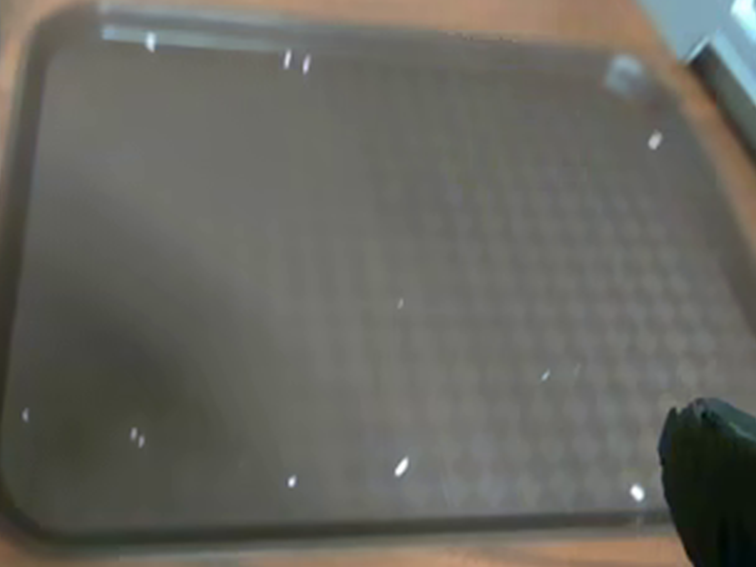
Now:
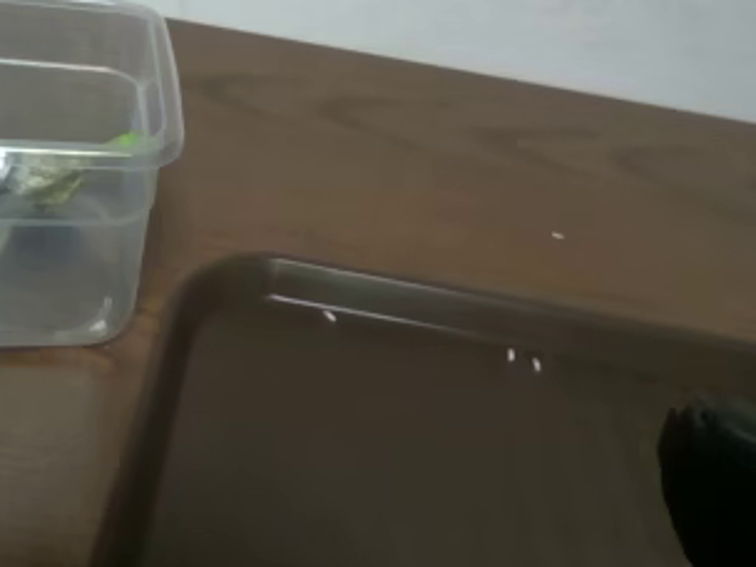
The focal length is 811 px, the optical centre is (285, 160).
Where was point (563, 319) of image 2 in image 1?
[329, 28]
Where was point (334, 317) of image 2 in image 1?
[154, 44]
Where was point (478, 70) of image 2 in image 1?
out of view
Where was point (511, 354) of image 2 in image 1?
[287, 57]
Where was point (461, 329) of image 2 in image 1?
[251, 42]
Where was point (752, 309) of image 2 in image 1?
[479, 5]
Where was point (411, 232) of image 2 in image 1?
out of view
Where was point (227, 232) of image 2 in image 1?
out of view
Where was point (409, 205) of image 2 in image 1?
out of view
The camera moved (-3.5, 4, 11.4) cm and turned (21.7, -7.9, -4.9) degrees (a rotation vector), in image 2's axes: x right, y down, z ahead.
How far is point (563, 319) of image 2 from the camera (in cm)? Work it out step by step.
In image 1: (329, 28)
Lens distortion: small
With the camera's turn undone = (329, 28) rotated by (-21.7, 7.9, 4.9) degrees = (443, 349)
Shift in x = 443 - 563 = -120 px
Pixels from centre = 443 - 285 = 158 px
Depth = (focal length · move right - pixels from centre · move ahead) / shift = (811 · (-3.5) - 158 · 11.4) / (-120) = (-2838.5 - 1801.2) / (-120) = -4639.7 / (-120) = 38.7 cm
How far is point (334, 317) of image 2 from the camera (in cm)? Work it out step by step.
In image 1: (154, 44)
Lens distortion: small
With the camera's turn undone = (154, 44) rotated by (-21.7, 7.9, 4.9) degrees = (264, 349)
Shift in x = 264 - 334 = -70 px
Pixels from centre = 264 - 285 = -21 px
Depth = (focal length · move right - pixels from centre · move ahead) / shift = (811 · (-3.5) - (-21) · 11.4) / (-70) = (-2838.5 - (-239.4)) / (-70) = -2599.1 / (-70) = 37.1 cm
